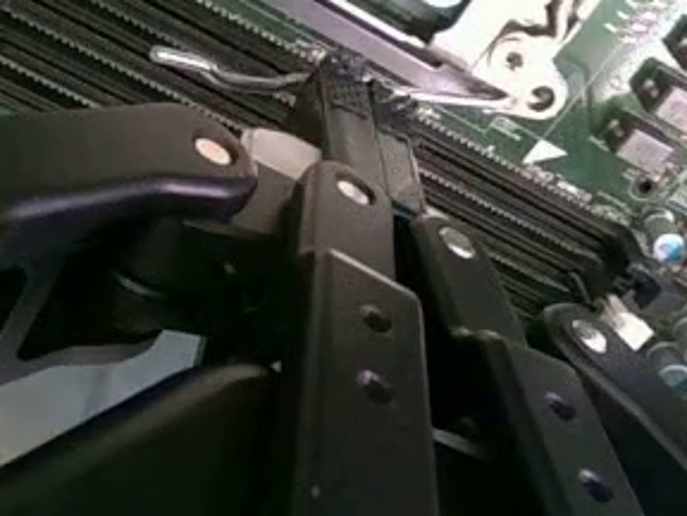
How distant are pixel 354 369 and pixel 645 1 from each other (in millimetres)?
119

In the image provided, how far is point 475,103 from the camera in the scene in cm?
18.3

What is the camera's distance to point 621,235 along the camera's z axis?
0.20 meters

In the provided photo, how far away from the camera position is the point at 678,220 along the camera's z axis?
20.5cm

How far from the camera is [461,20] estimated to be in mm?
168

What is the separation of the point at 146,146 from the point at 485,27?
8.6cm

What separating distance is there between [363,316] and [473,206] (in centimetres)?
10.9

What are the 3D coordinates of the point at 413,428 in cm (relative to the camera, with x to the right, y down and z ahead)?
(0.6, 1.4, 8.2)

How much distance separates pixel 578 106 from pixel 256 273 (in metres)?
0.10

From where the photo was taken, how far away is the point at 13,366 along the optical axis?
9.9 cm

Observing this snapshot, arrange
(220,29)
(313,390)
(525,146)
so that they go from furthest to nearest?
1. (525,146)
2. (220,29)
3. (313,390)

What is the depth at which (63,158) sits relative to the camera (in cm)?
9.5

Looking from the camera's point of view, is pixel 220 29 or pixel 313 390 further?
pixel 220 29

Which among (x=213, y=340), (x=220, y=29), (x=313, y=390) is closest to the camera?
(x=313, y=390)

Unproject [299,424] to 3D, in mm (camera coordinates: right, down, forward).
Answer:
(-4, 13, 76)

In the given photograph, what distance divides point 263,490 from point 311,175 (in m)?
0.05

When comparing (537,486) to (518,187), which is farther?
(518,187)

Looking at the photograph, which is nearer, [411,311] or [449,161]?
[411,311]

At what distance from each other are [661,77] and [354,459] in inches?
5.24

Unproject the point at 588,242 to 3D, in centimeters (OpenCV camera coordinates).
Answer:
(5.1, -0.4, 20.4)

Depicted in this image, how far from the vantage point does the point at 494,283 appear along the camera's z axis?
0.12 m

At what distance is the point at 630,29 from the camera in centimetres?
17.8

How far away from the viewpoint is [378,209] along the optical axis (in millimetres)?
118
